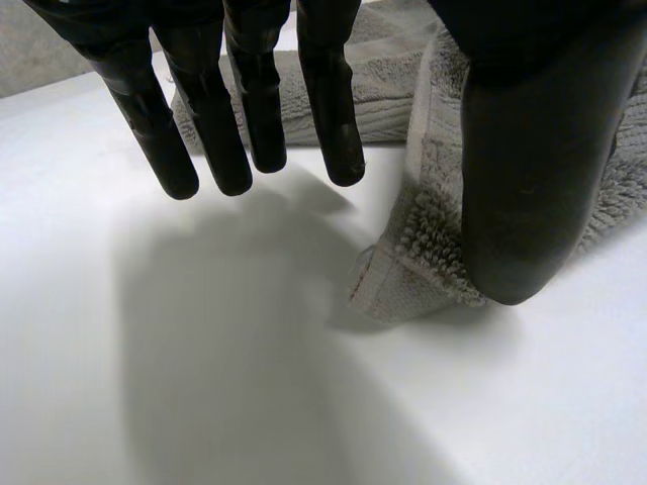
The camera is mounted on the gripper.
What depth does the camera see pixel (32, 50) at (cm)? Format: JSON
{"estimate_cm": 50.6}
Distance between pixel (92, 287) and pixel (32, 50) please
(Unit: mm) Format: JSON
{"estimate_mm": 461}
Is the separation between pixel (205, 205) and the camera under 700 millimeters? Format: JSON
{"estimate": true}
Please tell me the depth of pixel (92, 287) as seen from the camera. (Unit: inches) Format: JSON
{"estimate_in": 8.9}
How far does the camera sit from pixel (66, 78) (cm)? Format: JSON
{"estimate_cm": 53.2}
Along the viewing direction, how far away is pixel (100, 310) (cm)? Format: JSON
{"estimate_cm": 21.6}
